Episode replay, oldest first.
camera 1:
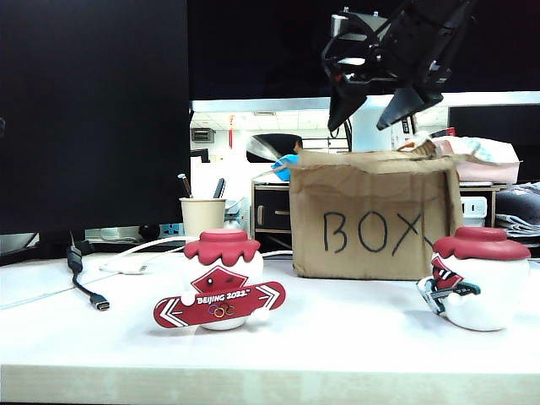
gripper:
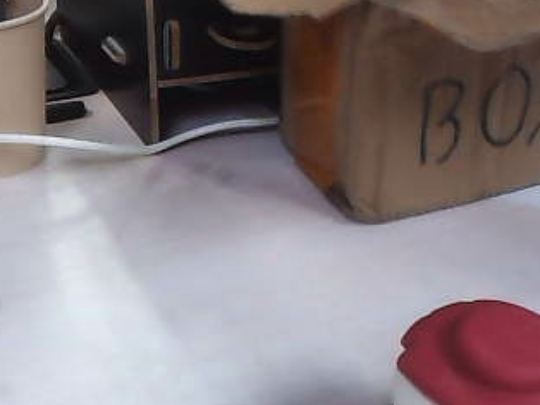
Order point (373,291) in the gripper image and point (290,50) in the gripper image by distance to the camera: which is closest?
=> That would be point (373,291) in the gripper image.
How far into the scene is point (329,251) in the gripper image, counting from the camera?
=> Roughly 15.6 in.
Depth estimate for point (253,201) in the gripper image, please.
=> The camera is 17.1 in from point (253,201) in the gripper image.
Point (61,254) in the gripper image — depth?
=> I'd say 15.2 in.
